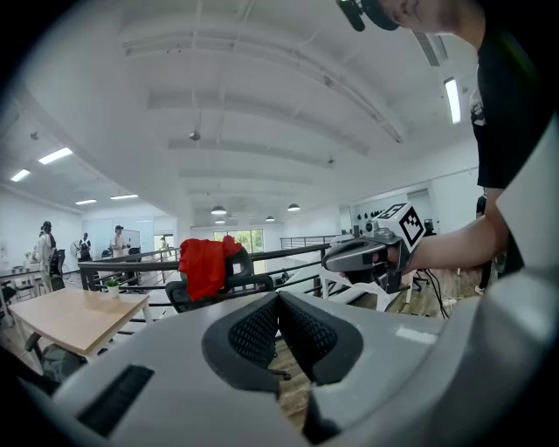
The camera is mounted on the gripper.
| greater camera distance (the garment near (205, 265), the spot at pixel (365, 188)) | The spot at pixel (365, 188) |
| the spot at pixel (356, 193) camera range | 4.59 meters |
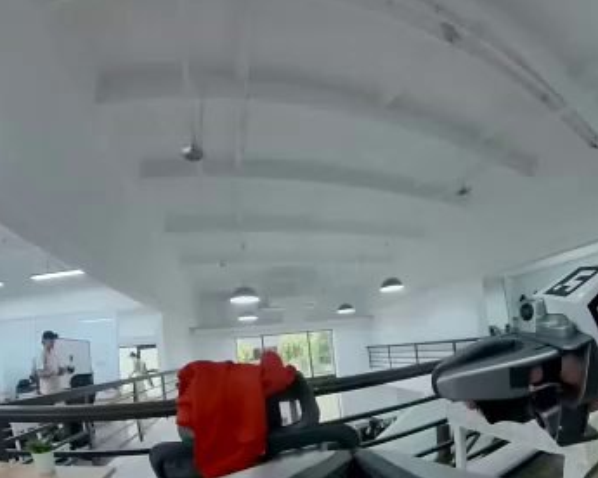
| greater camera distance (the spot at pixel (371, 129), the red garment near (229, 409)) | The spot at pixel (371, 129) |
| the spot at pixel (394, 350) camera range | 6.06 meters |
